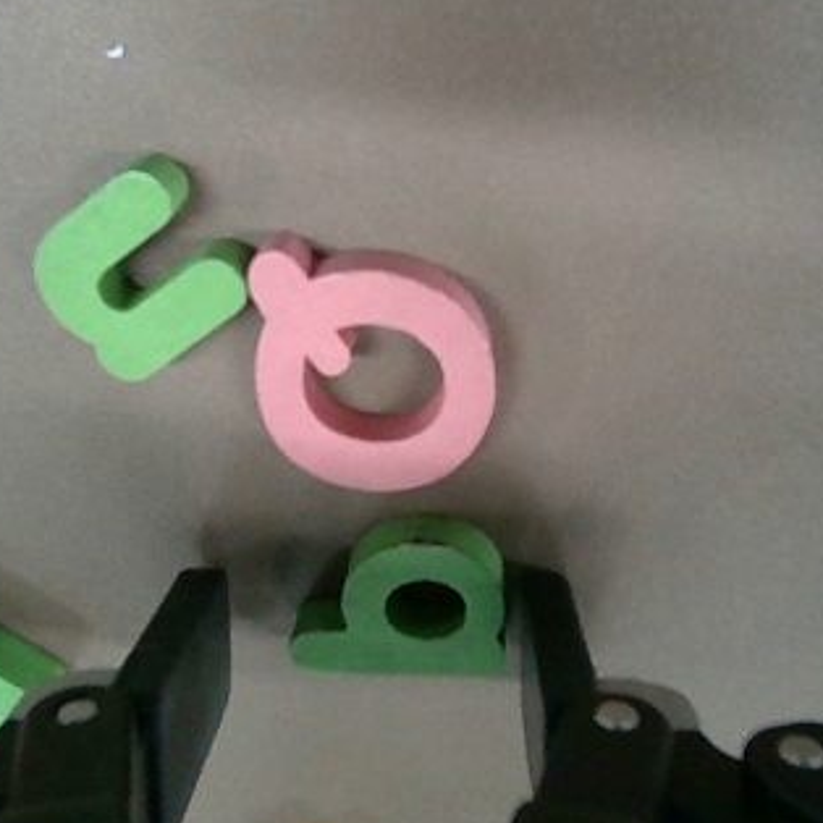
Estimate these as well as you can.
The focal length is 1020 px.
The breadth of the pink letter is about 0.031 m.
